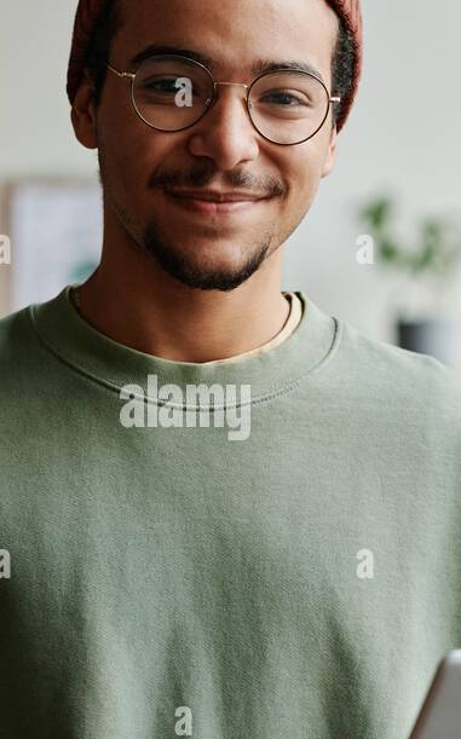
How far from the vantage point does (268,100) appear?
1.10m

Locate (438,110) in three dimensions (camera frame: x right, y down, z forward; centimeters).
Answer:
(43, -54, 367)

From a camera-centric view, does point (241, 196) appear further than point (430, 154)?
No

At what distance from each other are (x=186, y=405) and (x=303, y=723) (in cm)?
21

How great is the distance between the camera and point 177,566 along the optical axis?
1084mm

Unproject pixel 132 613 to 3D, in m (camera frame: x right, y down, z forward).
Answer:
(-0.06, 0.15, 1.07)

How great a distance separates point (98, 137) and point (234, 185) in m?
0.12

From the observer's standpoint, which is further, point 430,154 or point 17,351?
point 430,154

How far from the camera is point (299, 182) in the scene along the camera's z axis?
1.12m

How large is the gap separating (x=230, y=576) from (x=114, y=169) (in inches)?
10.6

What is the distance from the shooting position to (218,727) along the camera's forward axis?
1.07m

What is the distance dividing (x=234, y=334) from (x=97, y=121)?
169 mm

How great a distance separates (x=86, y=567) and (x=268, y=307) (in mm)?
222

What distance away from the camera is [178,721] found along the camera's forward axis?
3.50 feet

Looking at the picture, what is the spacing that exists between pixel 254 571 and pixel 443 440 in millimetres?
158

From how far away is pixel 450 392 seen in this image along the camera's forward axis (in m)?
1.17

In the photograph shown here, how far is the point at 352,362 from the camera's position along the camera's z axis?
1.17m

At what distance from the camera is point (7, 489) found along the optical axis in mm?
1085

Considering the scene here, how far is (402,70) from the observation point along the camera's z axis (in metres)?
3.68

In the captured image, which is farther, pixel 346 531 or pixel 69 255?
pixel 69 255

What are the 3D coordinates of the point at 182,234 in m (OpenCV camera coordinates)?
(-0.03, -0.08, 1.10)
